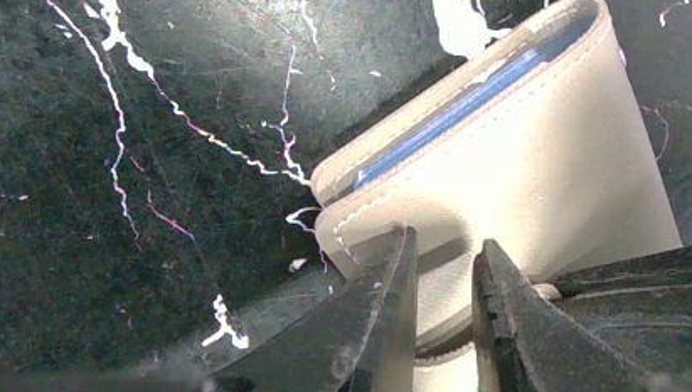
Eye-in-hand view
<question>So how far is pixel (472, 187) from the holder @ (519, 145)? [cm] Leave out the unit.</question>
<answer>1.3</answer>
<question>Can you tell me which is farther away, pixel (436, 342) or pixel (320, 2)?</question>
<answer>pixel (436, 342)</answer>
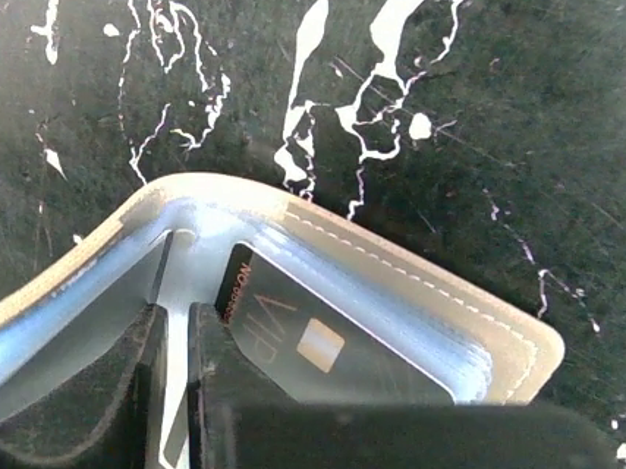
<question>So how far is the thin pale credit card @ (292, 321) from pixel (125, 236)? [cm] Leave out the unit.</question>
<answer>4.1</answer>
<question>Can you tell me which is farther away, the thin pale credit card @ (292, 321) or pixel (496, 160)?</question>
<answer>thin pale credit card @ (292, 321)</answer>
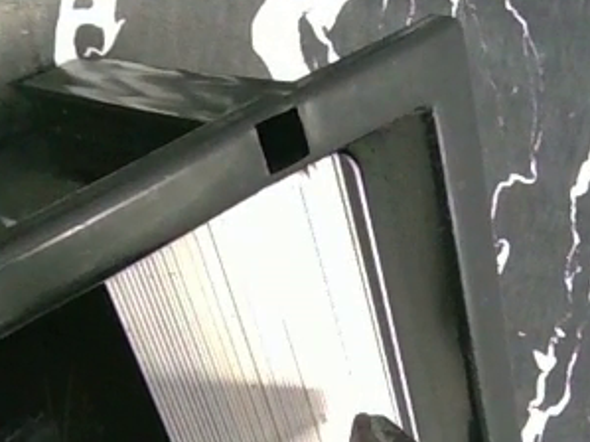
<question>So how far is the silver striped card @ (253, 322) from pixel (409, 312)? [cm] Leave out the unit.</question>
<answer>3.0</answer>
